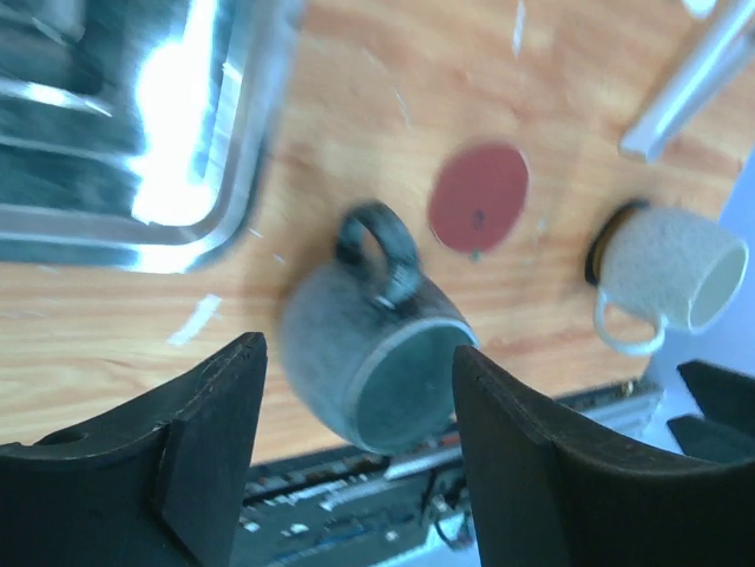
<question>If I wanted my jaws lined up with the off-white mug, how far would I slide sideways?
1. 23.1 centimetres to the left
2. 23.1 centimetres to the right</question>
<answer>2. 23.1 centimetres to the right</answer>
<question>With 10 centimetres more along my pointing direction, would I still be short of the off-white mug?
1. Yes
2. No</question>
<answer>1. Yes</answer>
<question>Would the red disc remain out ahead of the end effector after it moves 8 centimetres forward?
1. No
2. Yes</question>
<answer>2. Yes</answer>
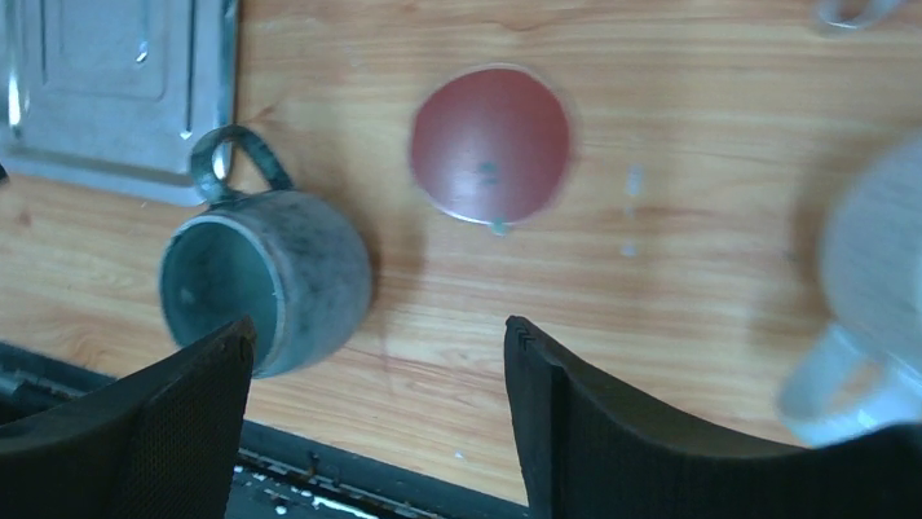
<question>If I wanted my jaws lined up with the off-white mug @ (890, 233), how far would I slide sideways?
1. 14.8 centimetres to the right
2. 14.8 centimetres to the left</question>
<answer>1. 14.8 centimetres to the right</answer>
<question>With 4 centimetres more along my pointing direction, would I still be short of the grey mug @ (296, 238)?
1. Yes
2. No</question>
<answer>1. Yes</answer>
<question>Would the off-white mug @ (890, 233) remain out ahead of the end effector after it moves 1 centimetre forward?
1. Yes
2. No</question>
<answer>1. Yes</answer>
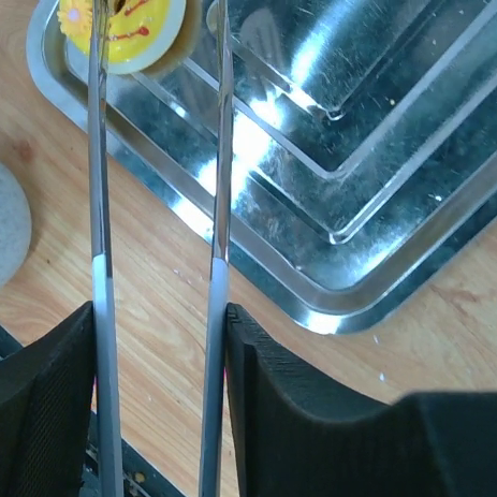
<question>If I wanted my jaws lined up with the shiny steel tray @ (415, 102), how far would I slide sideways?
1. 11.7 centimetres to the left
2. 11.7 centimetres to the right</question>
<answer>2. 11.7 centimetres to the right</answer>
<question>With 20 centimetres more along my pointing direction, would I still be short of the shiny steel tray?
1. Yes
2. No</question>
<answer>2. No</answer>
